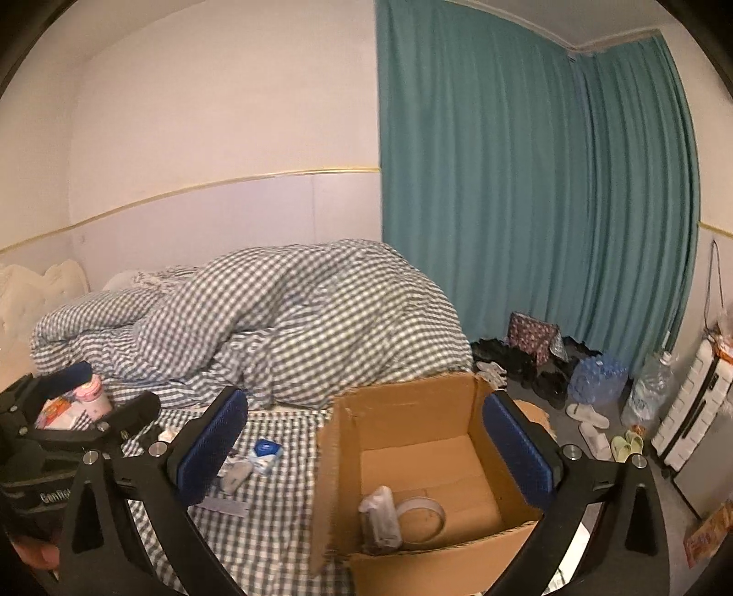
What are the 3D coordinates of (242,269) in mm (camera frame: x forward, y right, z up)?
(568, -269, 82)

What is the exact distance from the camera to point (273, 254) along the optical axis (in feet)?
2.016

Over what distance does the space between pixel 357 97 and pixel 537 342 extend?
184.9 centimetres

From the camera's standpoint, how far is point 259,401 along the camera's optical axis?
0.560 meters

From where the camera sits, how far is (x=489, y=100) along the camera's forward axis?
3.992ft

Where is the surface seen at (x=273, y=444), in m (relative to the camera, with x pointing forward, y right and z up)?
(0.479, -0.179, -0.262)

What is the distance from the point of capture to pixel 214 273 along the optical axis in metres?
0.549

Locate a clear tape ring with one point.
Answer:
(419, 509)

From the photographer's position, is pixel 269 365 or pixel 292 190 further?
pixel 292 190

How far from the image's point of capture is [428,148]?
1.307 metres

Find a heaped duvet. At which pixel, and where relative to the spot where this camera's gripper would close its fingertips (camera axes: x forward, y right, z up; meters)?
[284, 317], offset (0.492, -0.186, 0.015)

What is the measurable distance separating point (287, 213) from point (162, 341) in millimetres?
942

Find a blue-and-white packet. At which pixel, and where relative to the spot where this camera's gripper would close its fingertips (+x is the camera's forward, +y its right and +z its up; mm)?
(266,449), offset (332, -190, -231)

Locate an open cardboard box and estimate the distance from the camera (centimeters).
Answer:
(426, 413), 45.5 centimeters

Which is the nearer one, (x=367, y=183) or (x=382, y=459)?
(x=382, y=459)

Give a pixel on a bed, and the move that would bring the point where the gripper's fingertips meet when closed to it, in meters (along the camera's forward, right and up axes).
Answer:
(284, 527), offset (0.195, -0.127, -0.302)

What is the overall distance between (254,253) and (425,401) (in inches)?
19.34

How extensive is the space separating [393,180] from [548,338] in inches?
57.27

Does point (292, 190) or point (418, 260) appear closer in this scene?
point (292, 190)

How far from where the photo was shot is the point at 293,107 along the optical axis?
3.621 ft

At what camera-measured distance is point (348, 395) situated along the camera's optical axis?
1.424 feet

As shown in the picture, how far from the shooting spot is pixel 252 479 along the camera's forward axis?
16.32 inches

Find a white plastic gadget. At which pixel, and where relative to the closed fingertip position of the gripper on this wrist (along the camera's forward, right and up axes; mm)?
(380, 509), offset (190, 19, -242)
